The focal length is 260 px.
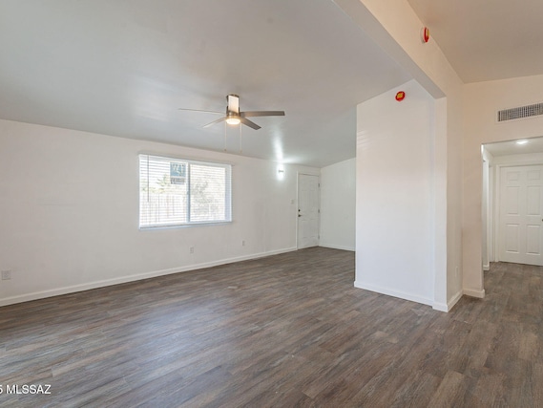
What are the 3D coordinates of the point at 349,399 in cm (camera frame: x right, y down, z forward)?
(53, 132, 173)

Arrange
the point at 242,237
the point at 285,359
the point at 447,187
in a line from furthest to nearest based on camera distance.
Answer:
the point at 242,237 → the point at 447,187 → the point at 285,359

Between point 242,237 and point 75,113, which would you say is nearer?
point 75,113

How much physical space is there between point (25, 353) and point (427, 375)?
342 cm

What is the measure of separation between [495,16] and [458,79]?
1343 millimetres

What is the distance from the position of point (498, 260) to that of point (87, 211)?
8.17 meters

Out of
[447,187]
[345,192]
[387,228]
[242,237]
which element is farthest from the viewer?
[345,192]

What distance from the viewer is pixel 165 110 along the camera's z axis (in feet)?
11.5

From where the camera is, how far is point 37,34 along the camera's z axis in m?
2.09

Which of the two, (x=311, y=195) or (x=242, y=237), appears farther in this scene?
(x=311, y=195)

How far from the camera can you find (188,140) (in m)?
4.66

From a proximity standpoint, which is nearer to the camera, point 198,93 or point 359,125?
point 198,93

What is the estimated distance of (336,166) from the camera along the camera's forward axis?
753 cm

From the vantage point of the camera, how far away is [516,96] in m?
3.25

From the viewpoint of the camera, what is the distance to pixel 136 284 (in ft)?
13.8

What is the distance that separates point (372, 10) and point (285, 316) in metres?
2.95

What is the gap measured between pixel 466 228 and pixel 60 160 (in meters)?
5.90

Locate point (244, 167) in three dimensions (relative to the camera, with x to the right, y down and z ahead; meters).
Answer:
(-0.62, -0.84, 5.95)

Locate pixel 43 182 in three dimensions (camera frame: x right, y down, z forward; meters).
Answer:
(-3.18, -0.29, 3.59)

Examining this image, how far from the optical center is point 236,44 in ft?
7.92

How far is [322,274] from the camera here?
15.5ft

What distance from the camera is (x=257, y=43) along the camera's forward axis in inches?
95.8

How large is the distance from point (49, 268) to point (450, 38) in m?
5.71
